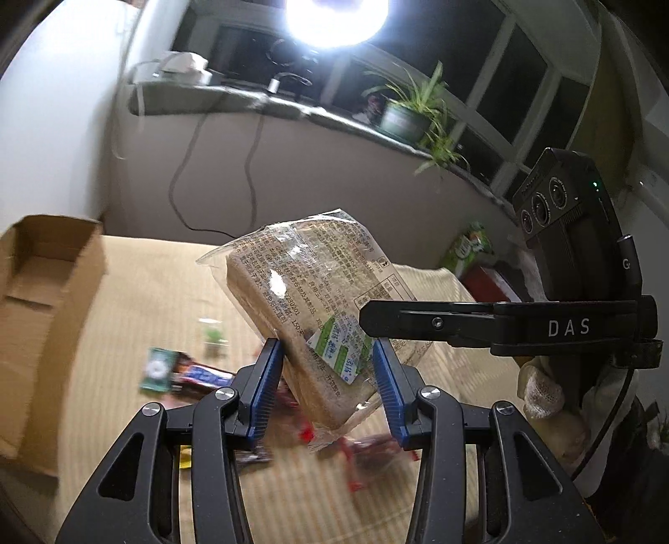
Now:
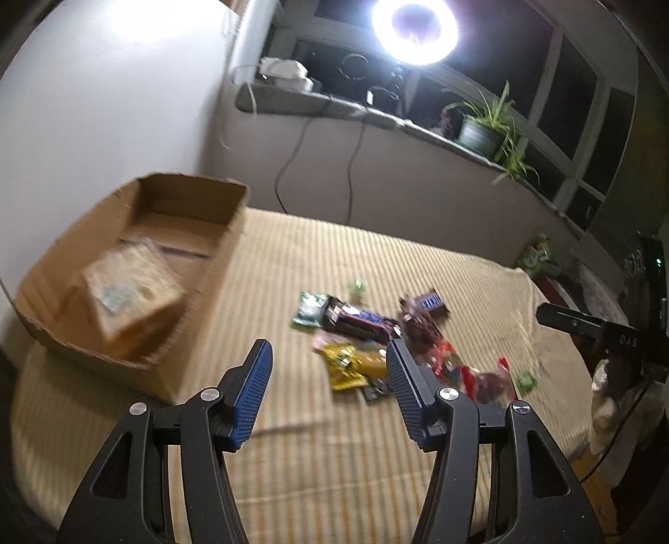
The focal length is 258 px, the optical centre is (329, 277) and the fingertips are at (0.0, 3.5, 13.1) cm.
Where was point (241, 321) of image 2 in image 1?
[94, 389]
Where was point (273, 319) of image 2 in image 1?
[122, 384]
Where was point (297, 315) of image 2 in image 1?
[144, 378]
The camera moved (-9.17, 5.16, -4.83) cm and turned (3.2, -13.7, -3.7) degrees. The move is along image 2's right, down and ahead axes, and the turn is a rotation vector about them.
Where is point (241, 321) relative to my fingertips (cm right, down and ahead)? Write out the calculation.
Match in image 1: (94, 389)
Lens distortion: too large to triangulate
Depth by eye: about 22.2 cm
Right of the camera: about -8.0 cm
Down from the camera: about 4.0 cm
Offset = (right, down, depth) - fingertips = (-8.0, 4.0, 22.2) - (0.0, 3.5, 13.1) = (-8.0, 0.5, 9.1) cm
Between the fingers? no
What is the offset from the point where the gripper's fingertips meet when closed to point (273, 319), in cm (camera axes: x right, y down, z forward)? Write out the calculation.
Match in image 1: (122, 384)
Lens distortion: too large to triangulate
Depth by eye: about 23.5 cm
Right of the camera: about -5.3 cm
Down from the camera: about 4.0 cm
Offset = (right, down, depth) - fingertips = (-5.3, 4.0, 23.5) - (0.0, 3.5, 13.1) = (-5.3, 0.5, 10.4) cm
Between the fingers? no
